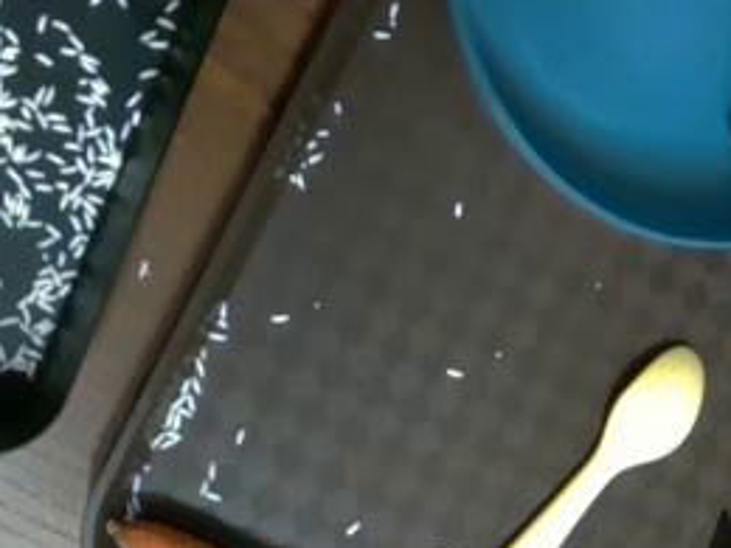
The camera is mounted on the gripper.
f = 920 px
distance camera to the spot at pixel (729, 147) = 14.7 inches
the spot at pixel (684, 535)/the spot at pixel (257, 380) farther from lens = the spot at pixel (684, 535)
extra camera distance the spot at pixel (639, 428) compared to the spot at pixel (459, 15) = 2.4 inches
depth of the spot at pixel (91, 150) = 12.0 inches
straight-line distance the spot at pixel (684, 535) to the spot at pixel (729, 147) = 6.2 inches
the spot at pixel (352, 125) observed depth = 13.1 inches
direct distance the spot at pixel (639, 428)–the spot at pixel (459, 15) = 7.0 inches
